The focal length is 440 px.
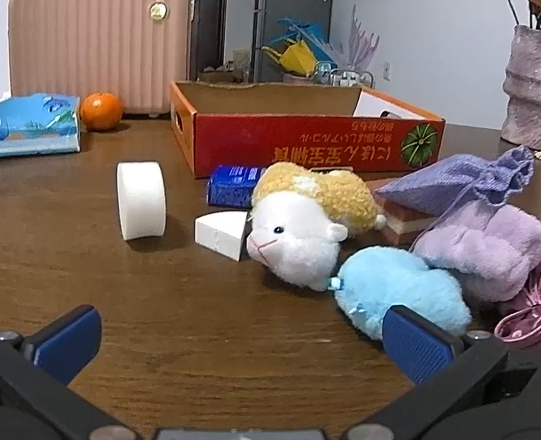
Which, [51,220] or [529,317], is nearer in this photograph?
[529,317]

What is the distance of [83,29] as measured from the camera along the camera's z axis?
60.2 centimetres

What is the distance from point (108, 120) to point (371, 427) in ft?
2.048

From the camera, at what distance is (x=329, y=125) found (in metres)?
0.486

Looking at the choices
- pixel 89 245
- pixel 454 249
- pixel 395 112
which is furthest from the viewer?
pixel 395 112

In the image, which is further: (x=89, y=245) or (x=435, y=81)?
(x=435, y=81)

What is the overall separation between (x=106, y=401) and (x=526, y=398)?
19.2cm

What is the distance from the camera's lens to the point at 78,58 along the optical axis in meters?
0.621

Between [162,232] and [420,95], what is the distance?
5.435ft

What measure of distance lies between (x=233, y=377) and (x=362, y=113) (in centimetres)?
58.9

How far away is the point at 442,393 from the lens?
0.074 metres

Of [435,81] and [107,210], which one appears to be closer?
[107,210]

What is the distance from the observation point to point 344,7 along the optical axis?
106.90 inches

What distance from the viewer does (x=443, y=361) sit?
10.3 cm

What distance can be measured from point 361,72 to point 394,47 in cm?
44.9

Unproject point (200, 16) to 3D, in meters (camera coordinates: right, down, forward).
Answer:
(-0.762, -2.266, 4.519)

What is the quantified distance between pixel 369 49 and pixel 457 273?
2.293m

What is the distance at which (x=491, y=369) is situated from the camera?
81 millimetres

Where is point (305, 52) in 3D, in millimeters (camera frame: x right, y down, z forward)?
(240, -1095, 2755)

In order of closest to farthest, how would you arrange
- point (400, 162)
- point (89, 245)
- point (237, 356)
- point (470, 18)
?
point (237, 356)
point (89, 245)
point (400, 162)
point (470, 18)

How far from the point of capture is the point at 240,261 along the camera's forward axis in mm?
330

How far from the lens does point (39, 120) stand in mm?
485

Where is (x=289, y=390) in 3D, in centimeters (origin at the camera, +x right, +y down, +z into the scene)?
(1.1, 8.9, 22.0)
